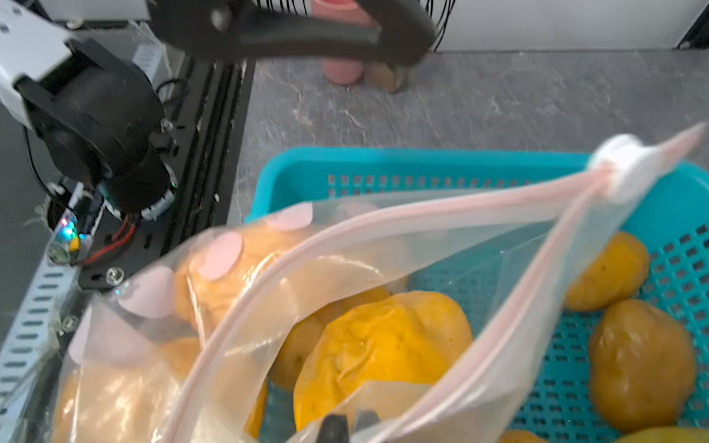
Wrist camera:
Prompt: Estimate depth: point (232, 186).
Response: roughly 412 millimetres

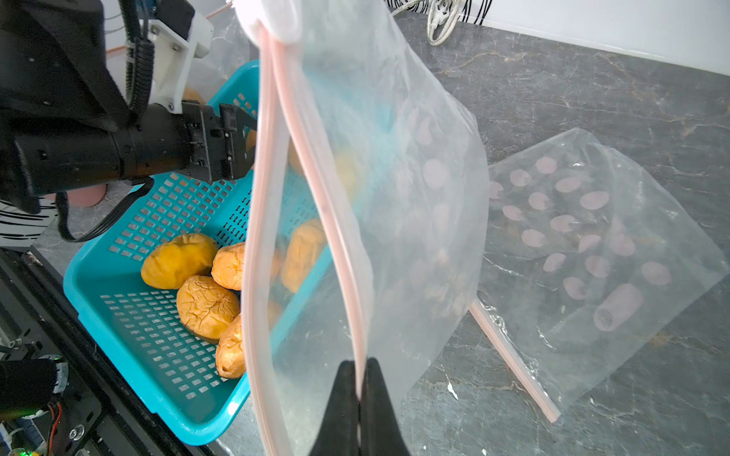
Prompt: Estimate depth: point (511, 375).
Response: roughly 270 millimetres

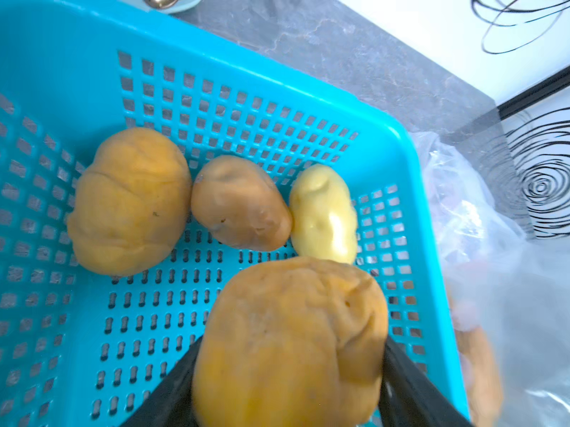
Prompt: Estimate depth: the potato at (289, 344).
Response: roughly 67 millimetres

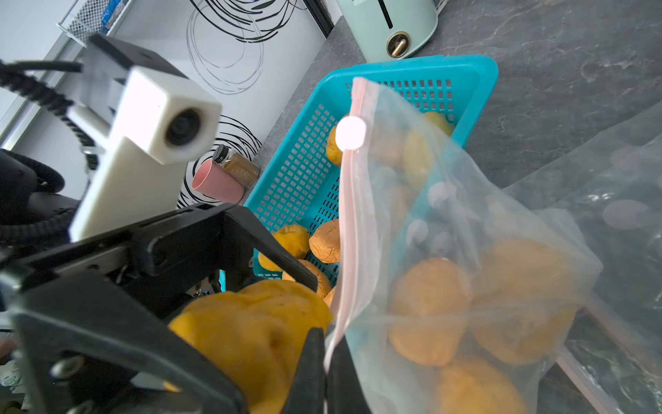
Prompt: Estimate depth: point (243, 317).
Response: roughly 101 millimetres

